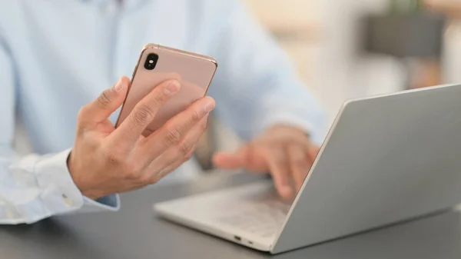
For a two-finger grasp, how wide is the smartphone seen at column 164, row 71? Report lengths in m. The span of the smartphone seen at column 164, row 71 from edge to edge is 0.071 metres.
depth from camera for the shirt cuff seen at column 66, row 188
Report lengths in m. The camera depth at the shirt cuff seen at column 66, row 188 is 1.022 metres.
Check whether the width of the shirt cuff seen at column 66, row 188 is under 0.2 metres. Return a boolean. true
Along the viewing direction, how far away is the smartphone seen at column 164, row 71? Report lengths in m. Looking through the camera, the smartphone seen at column 164, row 71 is about 0.930 metres away.
